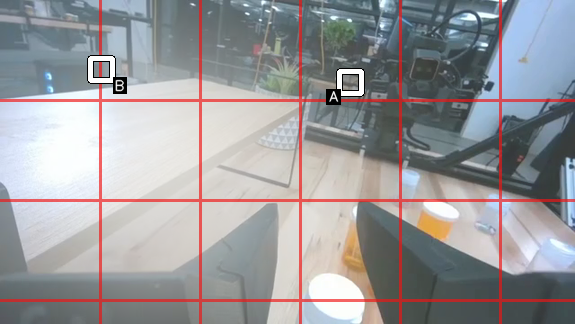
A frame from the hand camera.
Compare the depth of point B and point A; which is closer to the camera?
point A
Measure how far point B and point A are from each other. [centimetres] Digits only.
265.3
